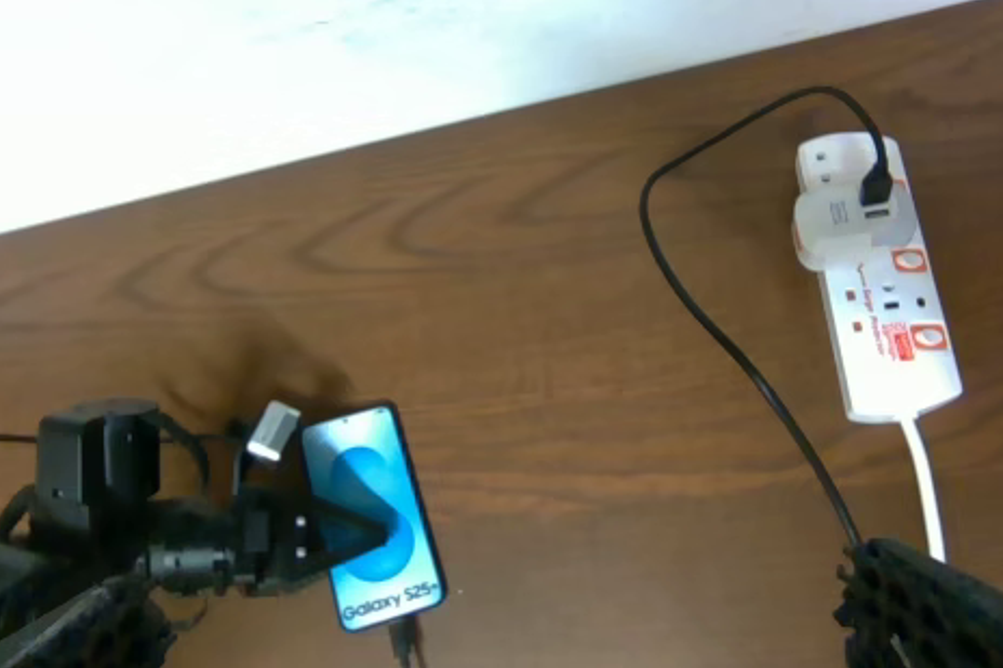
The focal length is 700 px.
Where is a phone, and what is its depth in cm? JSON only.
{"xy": [390, 582], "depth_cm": 50.9}
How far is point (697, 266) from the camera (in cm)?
52.6
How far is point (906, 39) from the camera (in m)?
0.534
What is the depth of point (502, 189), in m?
0.597
